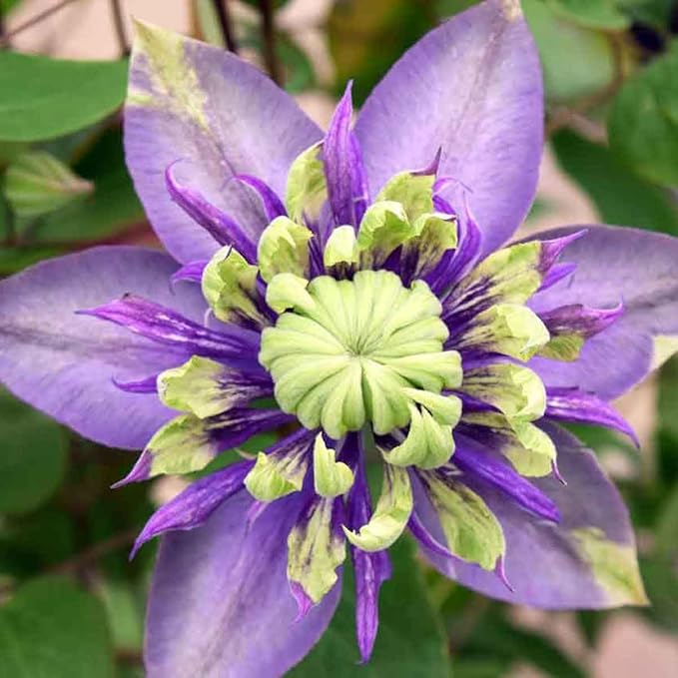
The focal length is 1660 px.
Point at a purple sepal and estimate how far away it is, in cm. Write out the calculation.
Position in the image: (366, 568)
Endpoints: (360, 454), (368, 660)
Span in pixels = √((368 - 360)² + (660 - 454)²) = 206 px
Real span ≈ 3.5 cm
Distance = focal length · real span / span in pixels = 1660 · 3.5 / 206 = 28.2 cm
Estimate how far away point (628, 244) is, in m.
0.304
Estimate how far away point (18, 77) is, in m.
0.332
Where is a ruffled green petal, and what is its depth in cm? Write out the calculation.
Position in the image: (386, 513)
Endpoints: (366, 550), (406, 471)
Span in pixels = √((406 - 366)² + (550 - 471)²) = 89 px
Real span ≈ 1.5 cm
Distance = focal length · real span / span in pixels = 1660 · 1.5 / 89 = 28.0 cm
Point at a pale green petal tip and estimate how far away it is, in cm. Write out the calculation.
Position in the image: (316, 551)
Endpoints: (312, 601), (322, 498)
Span in pixels = √((322 - 312)² + (601 - 498)²) = 103 px
Real span ≈ 1.8 cm
Distance = focal length · real span / span in pixels = 1660 · 1.8 / 103 = 29.0 cm
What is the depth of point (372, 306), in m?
0.283
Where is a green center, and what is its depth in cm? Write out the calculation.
Position in the image: (356, 350)
Endpoints: (263, 340), (458, 362)
Span in pixels = √((458 - 263)² + (362 - 340)²) = 196 px
Real span ≈ 3.3 cm
Distance = focal length · real span / span in pixels = 1660 · 3.3 / 196 = 27.9 cm
